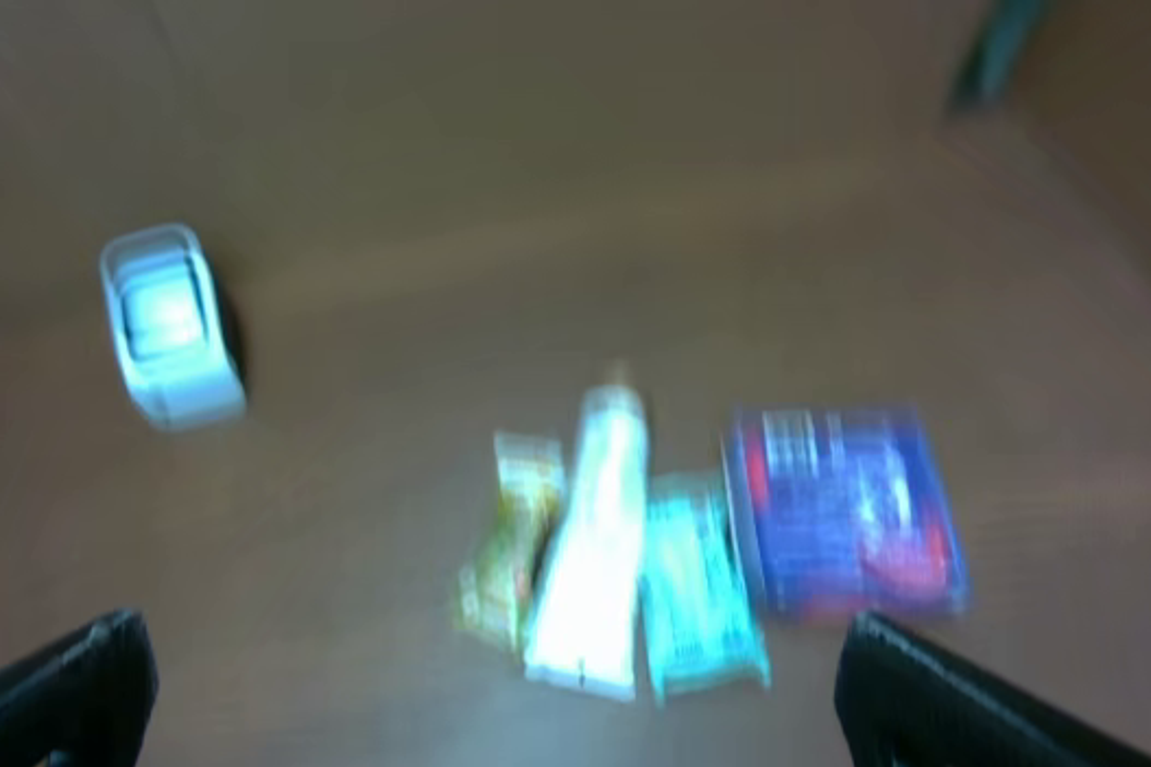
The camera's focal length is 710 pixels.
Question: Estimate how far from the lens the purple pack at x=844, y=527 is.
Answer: 18.0 inches

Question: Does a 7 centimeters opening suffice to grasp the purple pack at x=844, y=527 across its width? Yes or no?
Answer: no

